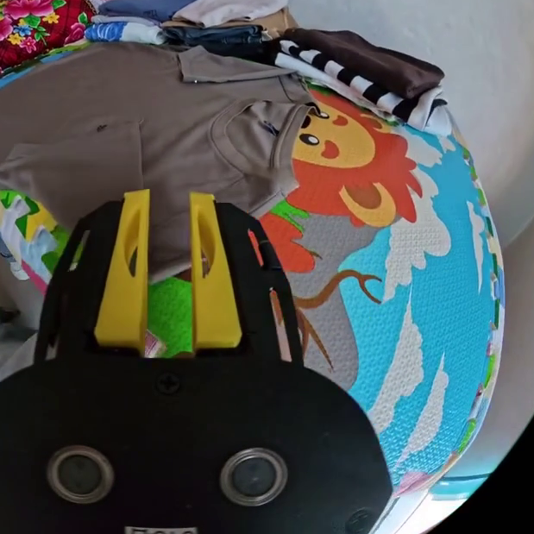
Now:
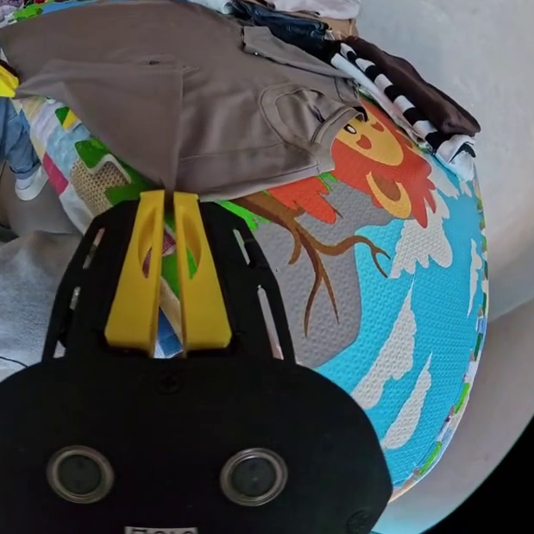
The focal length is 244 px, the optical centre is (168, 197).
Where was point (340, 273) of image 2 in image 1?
[328, 321]
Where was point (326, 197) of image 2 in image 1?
[301, 242]
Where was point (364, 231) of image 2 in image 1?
[348, 263]
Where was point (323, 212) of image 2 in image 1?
[300, 261]
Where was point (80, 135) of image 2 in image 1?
[45, 243]
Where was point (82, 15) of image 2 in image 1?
[21, 92]
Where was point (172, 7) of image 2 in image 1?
[106, 53]
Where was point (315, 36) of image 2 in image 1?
[252, 41]
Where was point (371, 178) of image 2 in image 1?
[345, 192]
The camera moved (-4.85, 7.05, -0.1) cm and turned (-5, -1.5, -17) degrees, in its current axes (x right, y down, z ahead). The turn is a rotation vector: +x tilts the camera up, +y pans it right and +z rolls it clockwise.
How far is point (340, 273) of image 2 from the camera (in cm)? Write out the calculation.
Match in image 1: (328, 321)
Lens distortion: too large to triangulate
Depth by eye ≈ 19.9 cm
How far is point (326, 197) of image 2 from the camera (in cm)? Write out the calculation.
Match in image 1: (301, 242)
Lens distortion: too large to triangulate
Depth by eye ≈ 25.4 cm
